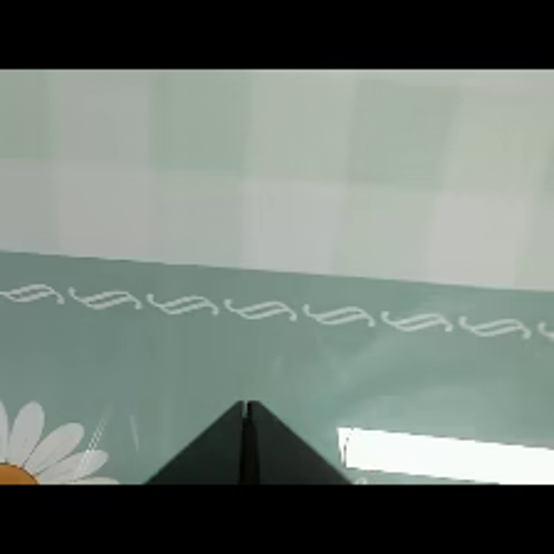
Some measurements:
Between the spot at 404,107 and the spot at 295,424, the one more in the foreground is the spot at 404,107.
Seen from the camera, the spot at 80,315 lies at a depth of 28 cm.
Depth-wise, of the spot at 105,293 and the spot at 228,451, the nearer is the spot at 228,451.
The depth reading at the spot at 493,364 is 28 cm.
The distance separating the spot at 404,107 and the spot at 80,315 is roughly 18 cm.
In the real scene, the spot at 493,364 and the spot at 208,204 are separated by 16 cm, point to point.
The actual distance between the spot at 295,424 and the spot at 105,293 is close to 12 cm.
